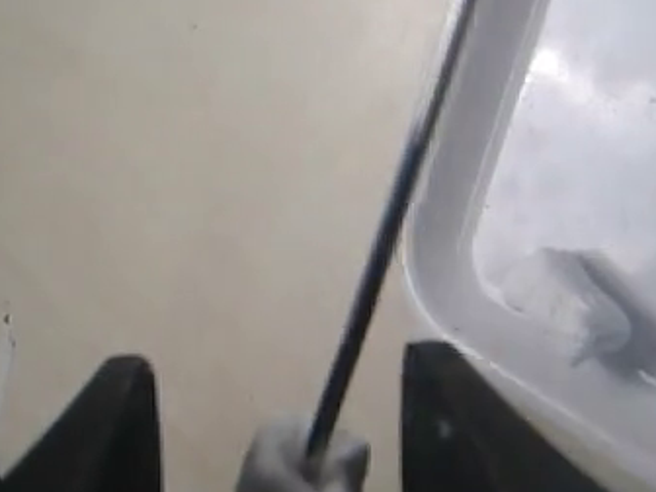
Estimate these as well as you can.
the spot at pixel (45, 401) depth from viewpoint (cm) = 44
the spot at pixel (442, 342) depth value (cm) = 12
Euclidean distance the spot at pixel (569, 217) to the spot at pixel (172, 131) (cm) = 18
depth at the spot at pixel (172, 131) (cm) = 37
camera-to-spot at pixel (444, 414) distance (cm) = 10
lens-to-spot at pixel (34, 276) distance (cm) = 45
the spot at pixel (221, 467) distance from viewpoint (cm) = 34
